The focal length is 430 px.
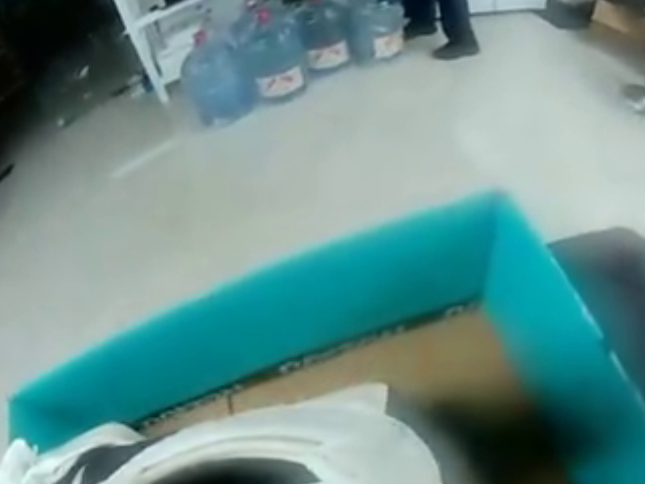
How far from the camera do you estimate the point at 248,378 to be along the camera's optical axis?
0.358 metres

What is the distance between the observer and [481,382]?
1.056 feet

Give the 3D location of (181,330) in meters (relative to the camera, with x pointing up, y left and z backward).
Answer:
(-0.054, 0.097, -0.275)

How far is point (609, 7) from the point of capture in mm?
1826

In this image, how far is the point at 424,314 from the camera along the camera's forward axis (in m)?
0.349

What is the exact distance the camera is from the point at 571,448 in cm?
24.6

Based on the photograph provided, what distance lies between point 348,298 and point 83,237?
6.570 feet

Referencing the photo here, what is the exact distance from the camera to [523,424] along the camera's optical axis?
0.291 meters

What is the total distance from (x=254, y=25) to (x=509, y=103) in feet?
4.071

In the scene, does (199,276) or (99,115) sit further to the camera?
(99,115)

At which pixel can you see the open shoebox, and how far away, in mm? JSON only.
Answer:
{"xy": [599, 400], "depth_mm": 197}

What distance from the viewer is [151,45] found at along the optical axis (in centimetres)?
226.0

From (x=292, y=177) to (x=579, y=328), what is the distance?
60.73 inches

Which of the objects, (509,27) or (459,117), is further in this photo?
(509,27)

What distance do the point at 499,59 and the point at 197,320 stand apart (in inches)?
87.27

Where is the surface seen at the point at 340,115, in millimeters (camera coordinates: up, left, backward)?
(574, -58, -1871)

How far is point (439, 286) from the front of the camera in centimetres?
32.2

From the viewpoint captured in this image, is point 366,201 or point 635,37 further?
point 635,37
